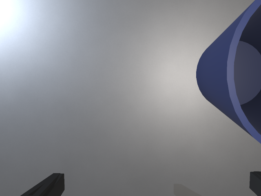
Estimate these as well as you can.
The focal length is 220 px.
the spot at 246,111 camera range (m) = 0.161
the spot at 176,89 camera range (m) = 0.179
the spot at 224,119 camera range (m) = 0.181
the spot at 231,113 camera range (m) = 0.104
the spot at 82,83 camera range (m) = 0.179
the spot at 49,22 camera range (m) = 0.175
